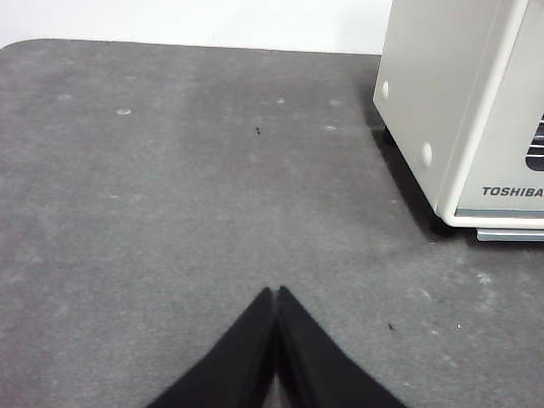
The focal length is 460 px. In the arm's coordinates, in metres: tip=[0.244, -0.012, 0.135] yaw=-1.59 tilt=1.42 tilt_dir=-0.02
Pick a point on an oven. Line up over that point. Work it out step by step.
Oven: at (451, 77)
Spot straight below the gripper: below the image
Offset right in the image ~ 0.110 m
Offset up in the image ~ 0.200 m
Image right, in the arm's axes = (cos(yaw), sin(yaw)) = (cos(-1.59), sin(-1.59)) = (-0.019, -1.000)
Image up, in the arm's axes = (-sin(yaw), cos(yaw)) = (1.000, -0.019)
Move = offset right * image right + offset up * image up = 0.110 * (-0.019, -1.000) + 0.200 * (1.000, -0.019) = (0.198, -0.114) m
Goal = tip + move = (0.244, -0.012) + (0.198, -0.114) = (0.442, -0.126) m
Distance to move = sqrt(0.198**2 + (-0.114)**2) = 0.228 m
Lined up before the move (within 0.02 m)? 0.228 >= 0.02, so no
